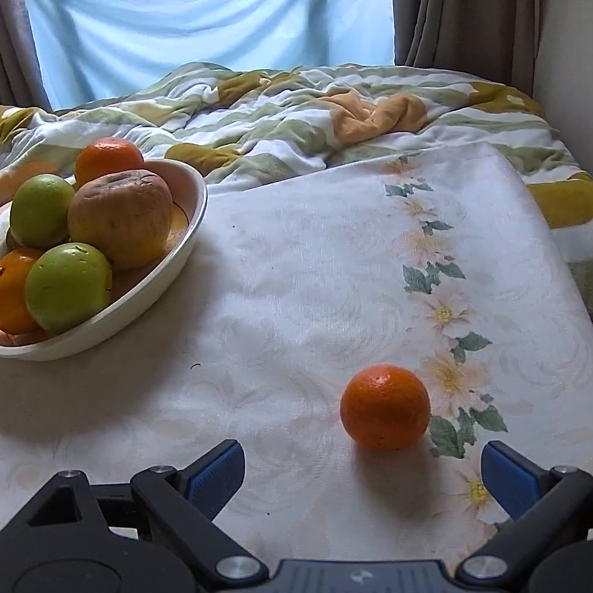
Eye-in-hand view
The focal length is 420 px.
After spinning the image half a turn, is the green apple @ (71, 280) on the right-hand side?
yes
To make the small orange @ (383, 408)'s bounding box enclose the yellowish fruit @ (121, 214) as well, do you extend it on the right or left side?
left
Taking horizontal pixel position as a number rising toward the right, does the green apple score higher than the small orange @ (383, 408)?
no
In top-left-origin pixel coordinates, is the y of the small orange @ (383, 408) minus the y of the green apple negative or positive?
positive
